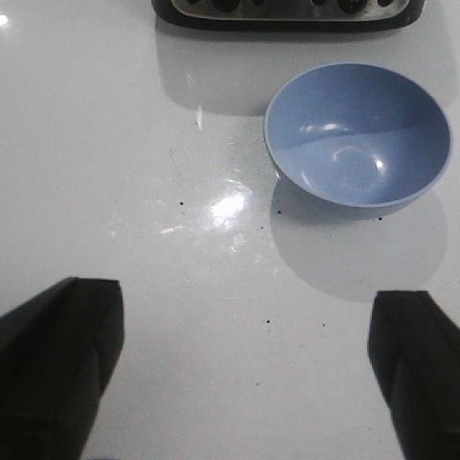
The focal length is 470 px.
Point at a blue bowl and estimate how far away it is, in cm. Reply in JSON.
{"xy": [356, 133], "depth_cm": 40.1}
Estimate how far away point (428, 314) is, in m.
0.097
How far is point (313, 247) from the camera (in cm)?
35.5
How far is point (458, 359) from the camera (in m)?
0.084
